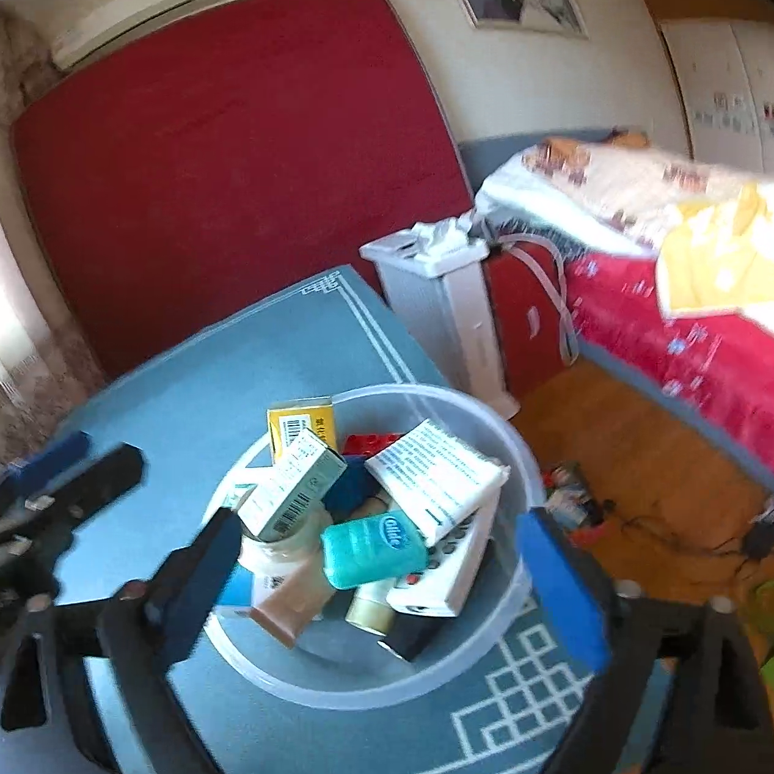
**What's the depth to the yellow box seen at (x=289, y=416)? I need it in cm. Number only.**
22.9

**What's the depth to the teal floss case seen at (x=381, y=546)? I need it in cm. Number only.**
16.2

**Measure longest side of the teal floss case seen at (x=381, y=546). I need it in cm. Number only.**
4.6

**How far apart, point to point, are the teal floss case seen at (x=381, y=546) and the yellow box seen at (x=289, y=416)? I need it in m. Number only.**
0.104

